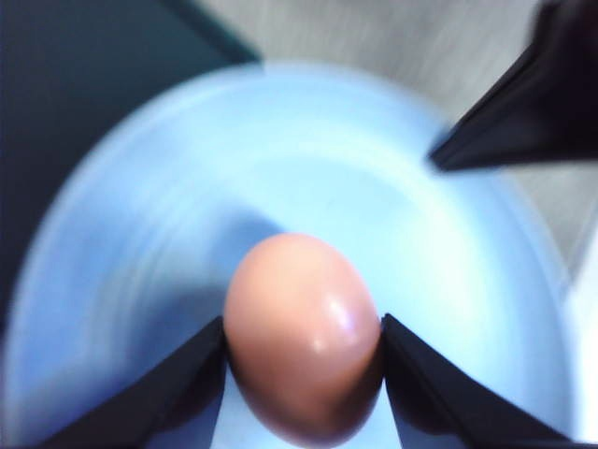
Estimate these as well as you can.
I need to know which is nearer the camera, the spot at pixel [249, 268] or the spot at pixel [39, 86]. That would be the spot at pixel [249, 268].
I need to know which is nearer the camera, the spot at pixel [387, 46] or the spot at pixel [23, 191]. That would be the spot at pixel [23, 191].
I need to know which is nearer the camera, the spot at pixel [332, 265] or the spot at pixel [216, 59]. That would be the spot at pixel [332, 265].
